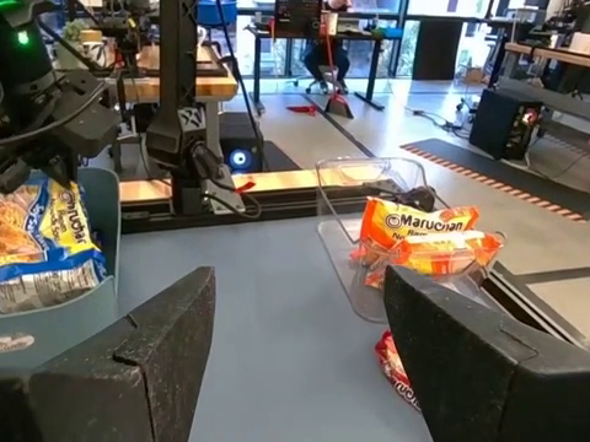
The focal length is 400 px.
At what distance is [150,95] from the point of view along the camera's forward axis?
1.426m

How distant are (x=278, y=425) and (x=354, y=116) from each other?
396.3 centimetres

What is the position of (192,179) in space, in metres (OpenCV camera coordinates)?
(-0.154, -0.062, 0.591)

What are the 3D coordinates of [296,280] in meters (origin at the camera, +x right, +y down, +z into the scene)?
(0.002, 0.078, 0.526)

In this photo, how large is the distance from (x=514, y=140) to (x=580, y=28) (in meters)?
0.874

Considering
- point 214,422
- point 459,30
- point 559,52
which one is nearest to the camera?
point 214,422

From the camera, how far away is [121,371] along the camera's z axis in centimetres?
5.5

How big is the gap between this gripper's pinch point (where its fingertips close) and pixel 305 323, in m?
0.365

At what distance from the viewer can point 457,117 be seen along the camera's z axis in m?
3.982

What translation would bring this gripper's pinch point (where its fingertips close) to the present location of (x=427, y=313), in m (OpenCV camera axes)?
(0.023, 0.002, -0.024)

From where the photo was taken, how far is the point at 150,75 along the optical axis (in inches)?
57.30

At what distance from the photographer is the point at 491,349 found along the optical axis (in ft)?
0.217

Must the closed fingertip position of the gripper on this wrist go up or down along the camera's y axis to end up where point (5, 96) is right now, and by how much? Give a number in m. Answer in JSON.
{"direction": "up", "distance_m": 0.130}

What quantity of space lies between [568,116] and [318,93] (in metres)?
2.373

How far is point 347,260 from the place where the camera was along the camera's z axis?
1.844ft

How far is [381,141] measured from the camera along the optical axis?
3.471 meters

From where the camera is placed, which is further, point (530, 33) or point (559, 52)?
point (530, 33)

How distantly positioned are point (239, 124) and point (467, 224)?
5.966 feet

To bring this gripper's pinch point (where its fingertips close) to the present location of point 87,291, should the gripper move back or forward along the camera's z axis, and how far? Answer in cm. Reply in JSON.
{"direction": "forward", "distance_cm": 25.5}

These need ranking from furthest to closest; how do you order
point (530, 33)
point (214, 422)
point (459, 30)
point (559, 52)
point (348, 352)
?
1. point (459, 30)
2. point (530, 33)
3. point (559, 52)
4. point (348, 352)
5. point (214, 422)

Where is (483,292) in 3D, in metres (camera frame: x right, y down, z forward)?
(0.244, 0.093, 0.532)

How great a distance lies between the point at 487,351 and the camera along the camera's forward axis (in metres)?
0.067

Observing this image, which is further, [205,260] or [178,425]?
[205,260]

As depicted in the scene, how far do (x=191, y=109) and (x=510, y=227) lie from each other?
7.513ft

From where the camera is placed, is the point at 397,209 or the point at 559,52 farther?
the point at 559,52

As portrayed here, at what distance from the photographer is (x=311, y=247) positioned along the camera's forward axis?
1.948ft

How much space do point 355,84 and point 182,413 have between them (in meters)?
4.963
